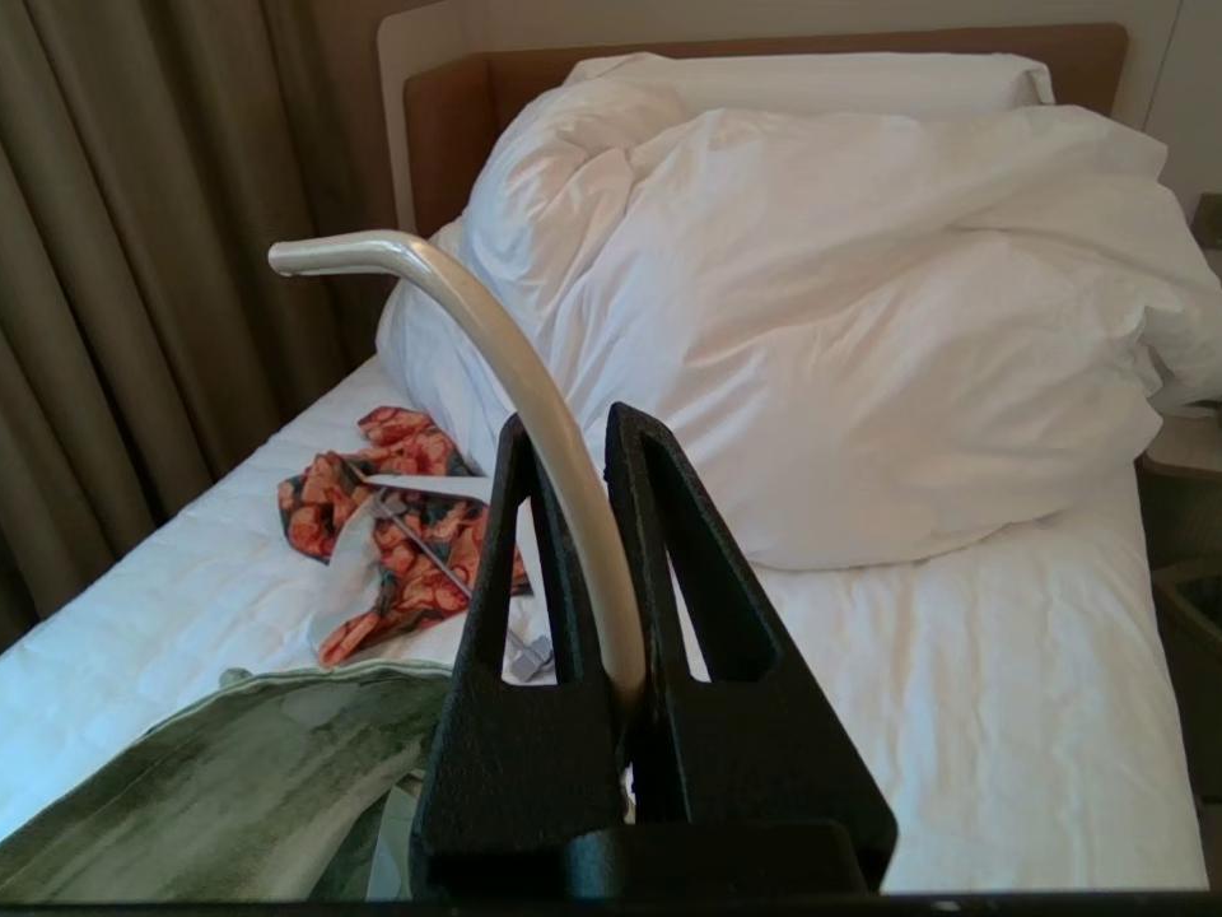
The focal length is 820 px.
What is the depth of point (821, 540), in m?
0.925
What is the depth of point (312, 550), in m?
1.058
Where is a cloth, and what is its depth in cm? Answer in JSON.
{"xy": [418, 600], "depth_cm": 94.8}
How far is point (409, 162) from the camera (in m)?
1.557
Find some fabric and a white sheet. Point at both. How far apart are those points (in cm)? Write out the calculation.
Fabric: pixel (899, 301), depth ≈ 90.8 cm
White sheet: pixel (984, 651), depth ≈ 83.0 cm
Gap in the image plane ≈ 37.6 cm
Depth gap = 90.8 - 83.0 = 7.8 cm
Distance = sqrt(gap in the image plane^2 + depth gap^2) = sqrt(37.6^2 + 7.8^2) = 38.4 cm
